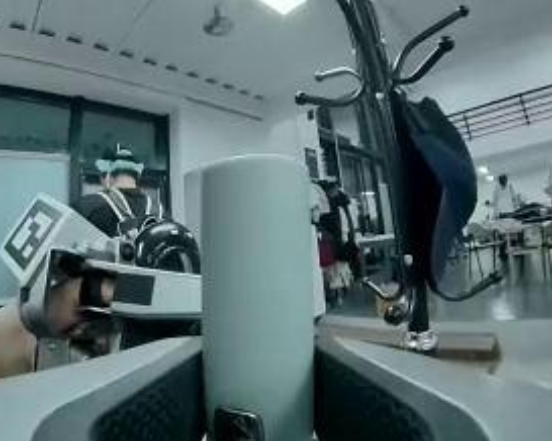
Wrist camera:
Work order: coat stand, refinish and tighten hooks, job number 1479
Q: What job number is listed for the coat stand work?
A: The job number listed is 1479.
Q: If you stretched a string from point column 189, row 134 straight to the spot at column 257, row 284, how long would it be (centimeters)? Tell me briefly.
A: About 310 centimeters, straight-line.
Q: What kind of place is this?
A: It looks like a bright indoor workspace with white walls, large dark-framed windows and tables in the background.
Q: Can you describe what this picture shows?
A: A gripper holds a smooth pale cylinder in front of a black coat stand with a dark item hanging on it, while a person wearing straps and headgear stands with their back to the camera on the left.
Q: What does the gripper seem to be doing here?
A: Holding a pale cylinder upright
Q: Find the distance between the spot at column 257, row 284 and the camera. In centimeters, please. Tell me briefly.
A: Somewhere near 8 centimeters.
